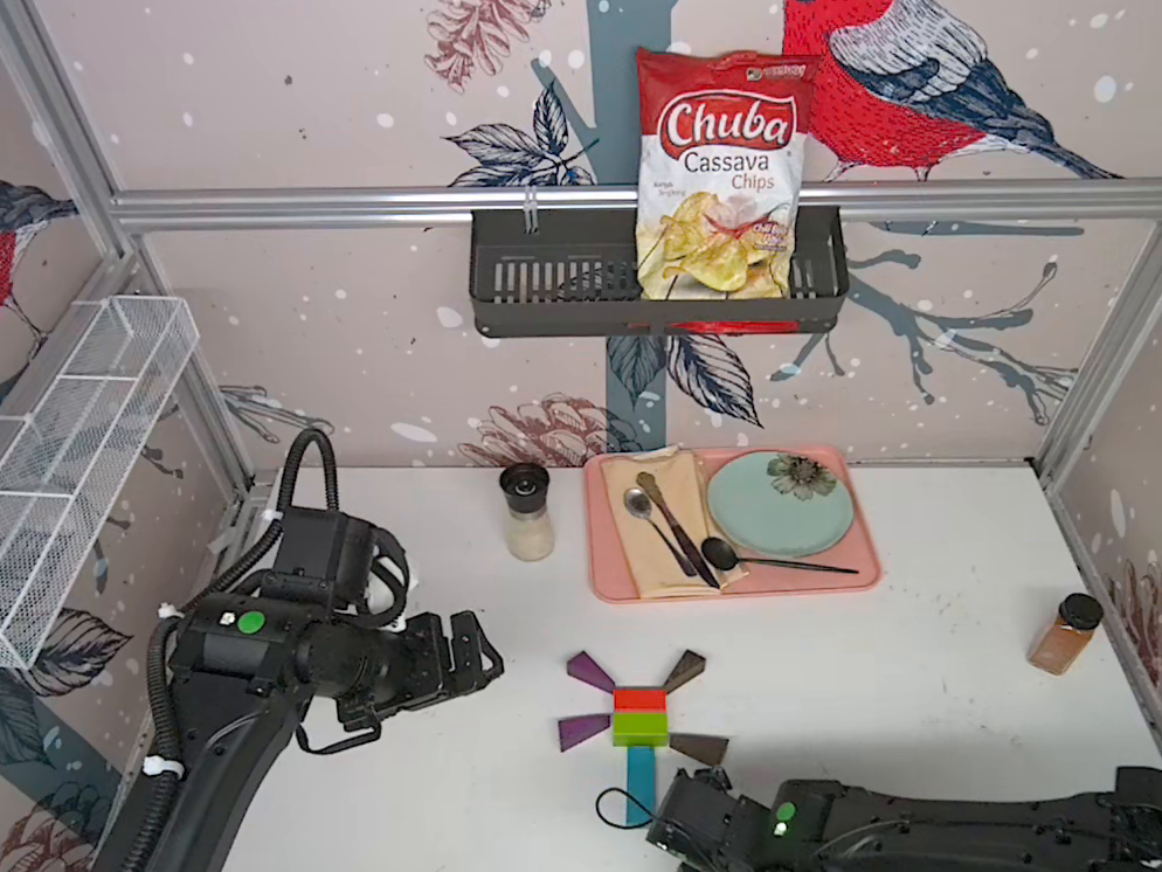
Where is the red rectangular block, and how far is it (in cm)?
(624, 700), 96.6 cm
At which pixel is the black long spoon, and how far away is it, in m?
(718, 552), 1.108 m
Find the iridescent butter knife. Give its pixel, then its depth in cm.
(705, 572), 110.6 cm
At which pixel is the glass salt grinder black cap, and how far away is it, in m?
(531, 538), 1.106 m
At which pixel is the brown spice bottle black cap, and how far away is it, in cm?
(1057, 650), 97.6 cm
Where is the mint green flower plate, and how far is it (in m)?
(759, 504), 1.174 m
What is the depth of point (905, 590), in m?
1.094
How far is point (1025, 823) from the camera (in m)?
0.503
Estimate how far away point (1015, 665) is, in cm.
102.5
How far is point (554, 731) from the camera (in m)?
0.951
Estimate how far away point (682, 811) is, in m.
0.658
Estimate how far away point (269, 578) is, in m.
0.571
